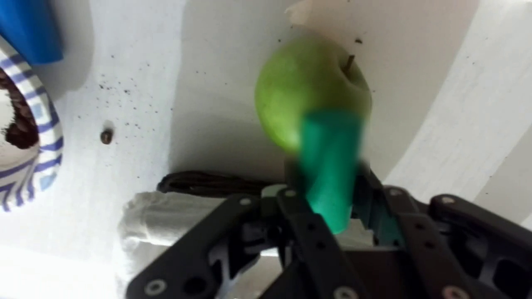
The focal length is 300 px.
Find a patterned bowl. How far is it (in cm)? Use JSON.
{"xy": [48, 125], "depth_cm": 18.9}
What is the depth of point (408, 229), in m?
0.096
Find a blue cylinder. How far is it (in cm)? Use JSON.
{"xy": [31, 30], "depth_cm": 17.5}
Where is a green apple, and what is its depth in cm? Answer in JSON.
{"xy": [299, 83], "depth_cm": 16.8}
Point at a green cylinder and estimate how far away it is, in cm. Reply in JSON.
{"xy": [330, 141], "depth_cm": 14.0}
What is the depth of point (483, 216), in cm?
11.0
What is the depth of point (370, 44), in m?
0.214
